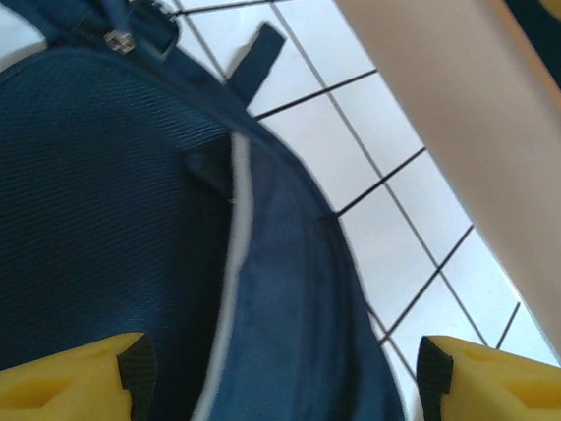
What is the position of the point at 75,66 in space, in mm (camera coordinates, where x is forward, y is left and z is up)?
(168, 89, 63)

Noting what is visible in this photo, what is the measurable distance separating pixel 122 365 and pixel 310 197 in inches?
6.82

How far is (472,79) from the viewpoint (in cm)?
43.6

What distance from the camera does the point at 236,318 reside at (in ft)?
0.494

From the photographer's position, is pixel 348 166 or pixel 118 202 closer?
pixel 118 202

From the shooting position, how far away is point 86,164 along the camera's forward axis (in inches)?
6.14

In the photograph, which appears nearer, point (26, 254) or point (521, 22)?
point (26, 254)

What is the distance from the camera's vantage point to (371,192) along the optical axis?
0.353 m

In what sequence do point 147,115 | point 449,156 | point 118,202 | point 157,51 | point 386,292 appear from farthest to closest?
point 449,156, point 386,292, point 157,51, point 147,115, point 118,202

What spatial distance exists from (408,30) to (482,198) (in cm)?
22.1

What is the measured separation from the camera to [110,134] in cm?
16.7

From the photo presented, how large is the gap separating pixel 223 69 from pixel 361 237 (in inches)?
6.95

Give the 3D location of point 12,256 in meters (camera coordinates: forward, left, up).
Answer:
(0.130, 0.091, -0.016)

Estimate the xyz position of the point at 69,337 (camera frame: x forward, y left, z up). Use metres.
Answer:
(0.132, 0.073, -0.044)

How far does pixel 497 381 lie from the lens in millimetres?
69

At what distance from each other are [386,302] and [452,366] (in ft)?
0.823

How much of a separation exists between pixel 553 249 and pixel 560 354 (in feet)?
0.493

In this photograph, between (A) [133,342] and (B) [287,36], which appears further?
(B) [287,36]

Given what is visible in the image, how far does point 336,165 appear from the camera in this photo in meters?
0.340

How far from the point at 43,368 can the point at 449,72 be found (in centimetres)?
48.3

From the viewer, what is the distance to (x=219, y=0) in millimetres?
329

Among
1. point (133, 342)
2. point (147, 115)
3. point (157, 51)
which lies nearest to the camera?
point (133, 342)

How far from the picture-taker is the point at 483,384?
6.7cm
